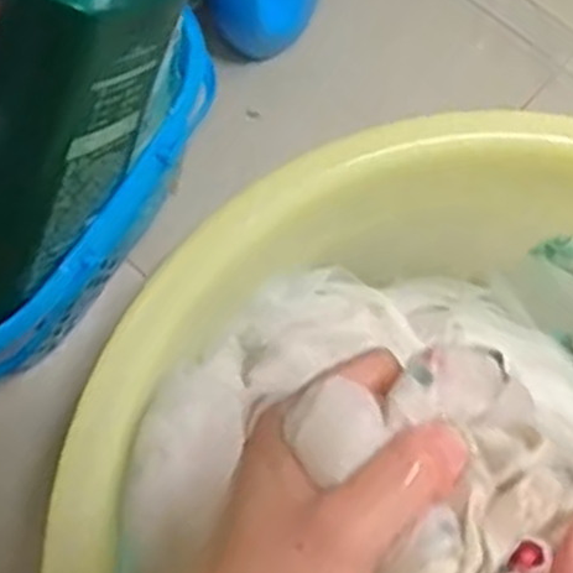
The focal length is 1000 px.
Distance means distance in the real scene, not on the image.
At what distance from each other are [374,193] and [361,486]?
0.654 feet

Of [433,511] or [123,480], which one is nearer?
[433,511]

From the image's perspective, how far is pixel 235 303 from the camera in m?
0.47

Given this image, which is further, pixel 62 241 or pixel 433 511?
pixel 62 241

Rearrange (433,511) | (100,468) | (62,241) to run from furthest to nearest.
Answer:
(62,241) → (100,468) → (433,511)

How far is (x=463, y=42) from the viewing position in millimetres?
671

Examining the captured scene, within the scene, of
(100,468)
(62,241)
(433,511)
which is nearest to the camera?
(433,511)

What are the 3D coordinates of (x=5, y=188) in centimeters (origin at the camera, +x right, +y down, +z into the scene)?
(-12.9, -4.6, 46.2)

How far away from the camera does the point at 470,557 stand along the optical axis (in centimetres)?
30.1

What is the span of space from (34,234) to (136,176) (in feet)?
0.22

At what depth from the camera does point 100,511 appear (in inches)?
16.99

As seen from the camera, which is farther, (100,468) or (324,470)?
(100,468)

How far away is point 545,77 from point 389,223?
0.23m

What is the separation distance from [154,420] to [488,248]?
0.750 feet

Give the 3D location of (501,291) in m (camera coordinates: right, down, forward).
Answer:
(0.115, 0.002, 0.533)

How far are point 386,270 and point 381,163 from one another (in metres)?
0.10

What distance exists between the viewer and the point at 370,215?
49.2 centimetres

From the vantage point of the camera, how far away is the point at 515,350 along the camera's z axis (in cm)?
50.4

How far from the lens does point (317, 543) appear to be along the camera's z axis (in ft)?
0.99

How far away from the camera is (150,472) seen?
43.6 centimetres

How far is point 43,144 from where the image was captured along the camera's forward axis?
17.18 inches

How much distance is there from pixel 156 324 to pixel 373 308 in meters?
0.12

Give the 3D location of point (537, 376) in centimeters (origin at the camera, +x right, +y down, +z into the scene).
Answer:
(12.4, 4.4, 49.6)
